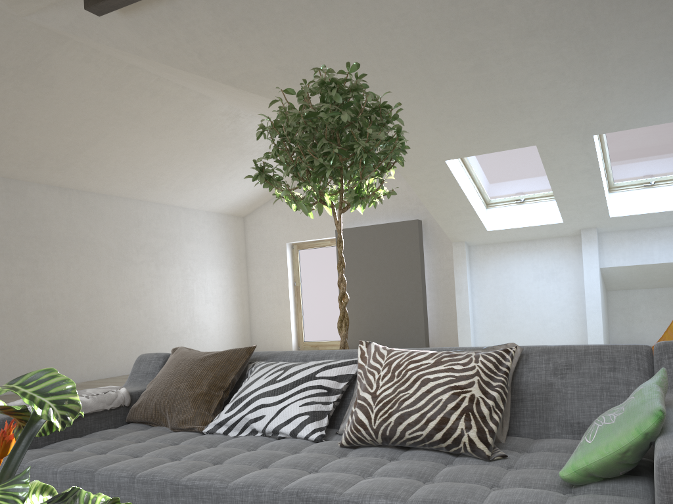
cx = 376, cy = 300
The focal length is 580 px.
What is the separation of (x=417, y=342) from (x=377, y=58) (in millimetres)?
5414

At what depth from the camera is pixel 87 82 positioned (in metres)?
6.46

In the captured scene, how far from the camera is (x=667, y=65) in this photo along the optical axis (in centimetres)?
510

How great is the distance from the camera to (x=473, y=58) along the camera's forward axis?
5.25 metres

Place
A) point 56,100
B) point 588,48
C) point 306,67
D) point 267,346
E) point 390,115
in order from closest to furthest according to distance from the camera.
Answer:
point 390,115 → point 588,48 → point 306,67 → point 56,100 → point 267,346

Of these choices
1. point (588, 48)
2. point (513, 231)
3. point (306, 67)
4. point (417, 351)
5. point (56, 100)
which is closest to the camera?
point (417, 351)

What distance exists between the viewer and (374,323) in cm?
1020

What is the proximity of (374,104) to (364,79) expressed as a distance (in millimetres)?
3015

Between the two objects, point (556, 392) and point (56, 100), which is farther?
point (56, 100)

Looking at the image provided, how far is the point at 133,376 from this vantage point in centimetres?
281

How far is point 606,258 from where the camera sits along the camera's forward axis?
317 inches

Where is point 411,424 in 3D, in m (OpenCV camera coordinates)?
(0.10, 0.37, 1.74)

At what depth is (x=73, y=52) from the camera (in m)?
5.99

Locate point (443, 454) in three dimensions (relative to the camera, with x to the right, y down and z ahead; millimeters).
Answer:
(197, 457, 1726)

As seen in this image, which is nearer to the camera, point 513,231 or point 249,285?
point 513,231

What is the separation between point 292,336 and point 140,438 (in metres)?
9.16

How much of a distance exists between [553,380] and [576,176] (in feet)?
17.9

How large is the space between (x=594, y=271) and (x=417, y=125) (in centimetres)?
339

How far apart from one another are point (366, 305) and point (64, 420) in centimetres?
955

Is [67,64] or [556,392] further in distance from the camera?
[67,64]

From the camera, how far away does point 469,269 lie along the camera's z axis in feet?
29.1

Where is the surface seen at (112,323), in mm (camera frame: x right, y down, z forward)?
(-4002, 346, 8816)

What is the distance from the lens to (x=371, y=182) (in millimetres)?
2944
